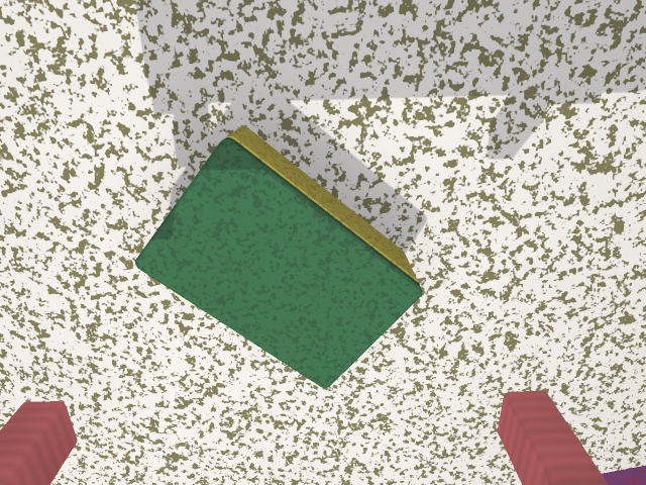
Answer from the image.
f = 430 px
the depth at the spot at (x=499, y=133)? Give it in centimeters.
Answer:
Around 17.7 centimeters.
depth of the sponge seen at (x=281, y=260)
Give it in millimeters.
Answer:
I'd estimate 155 millimeters.
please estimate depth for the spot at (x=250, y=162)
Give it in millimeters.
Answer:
It's about 142 millimeters away.
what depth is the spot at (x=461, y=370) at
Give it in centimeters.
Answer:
Somewhere near 22.0 centimeters.
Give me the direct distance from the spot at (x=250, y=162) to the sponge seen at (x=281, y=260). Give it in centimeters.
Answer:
They're about 3.6 centimeters apart.
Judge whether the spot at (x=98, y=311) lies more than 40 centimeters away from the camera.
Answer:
no
